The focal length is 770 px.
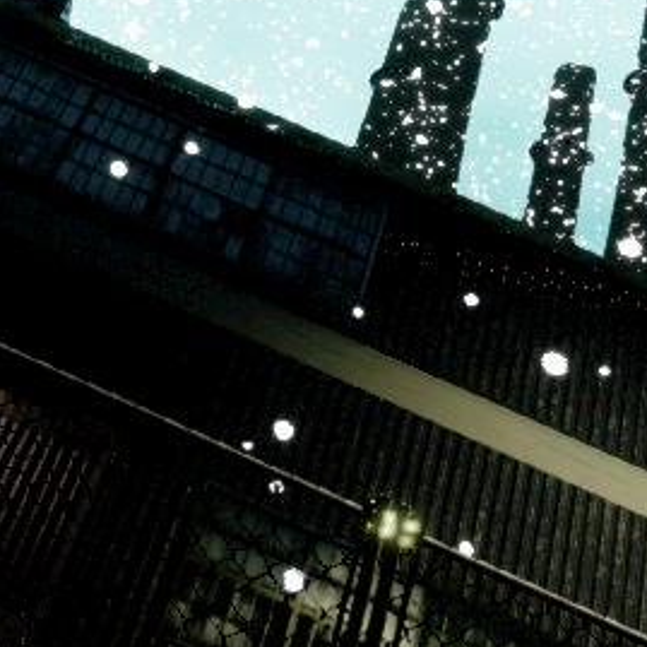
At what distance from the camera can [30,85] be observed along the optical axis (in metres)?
8.62

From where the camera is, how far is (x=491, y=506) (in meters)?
9.29

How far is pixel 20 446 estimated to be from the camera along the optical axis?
9513 mm

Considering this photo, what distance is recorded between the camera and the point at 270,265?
9.19m

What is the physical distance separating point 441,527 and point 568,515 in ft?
4.79

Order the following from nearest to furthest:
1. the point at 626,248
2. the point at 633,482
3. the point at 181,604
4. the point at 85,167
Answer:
the point at 626,248
the point at 181,604
the point at 85,167
the point at 633,482

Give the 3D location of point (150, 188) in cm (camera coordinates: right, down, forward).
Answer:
(-204, -159, 888)

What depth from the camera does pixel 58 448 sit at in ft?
31.7

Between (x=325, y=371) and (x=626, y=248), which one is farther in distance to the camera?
(x=325, y=371)

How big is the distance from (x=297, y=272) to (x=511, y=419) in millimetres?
2796

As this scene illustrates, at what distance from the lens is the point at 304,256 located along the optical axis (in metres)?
9.38

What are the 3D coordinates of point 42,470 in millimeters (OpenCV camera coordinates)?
(-3480, 1791, 9557)

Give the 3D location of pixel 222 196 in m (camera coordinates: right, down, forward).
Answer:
(-1.21, -1.54, 9.18)

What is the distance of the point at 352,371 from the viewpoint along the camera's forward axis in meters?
9.09

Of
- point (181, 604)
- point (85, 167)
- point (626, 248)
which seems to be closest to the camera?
point (626, 248)

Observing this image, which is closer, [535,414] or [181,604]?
[181,604]

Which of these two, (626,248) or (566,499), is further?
(566,499)

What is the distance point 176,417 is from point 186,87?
3904 millimetres

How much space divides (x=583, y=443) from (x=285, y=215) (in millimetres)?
4087

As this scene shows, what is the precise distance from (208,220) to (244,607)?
4009mm

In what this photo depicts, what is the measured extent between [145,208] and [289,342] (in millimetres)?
2243

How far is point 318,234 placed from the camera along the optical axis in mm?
9502

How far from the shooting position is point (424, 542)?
135 inches
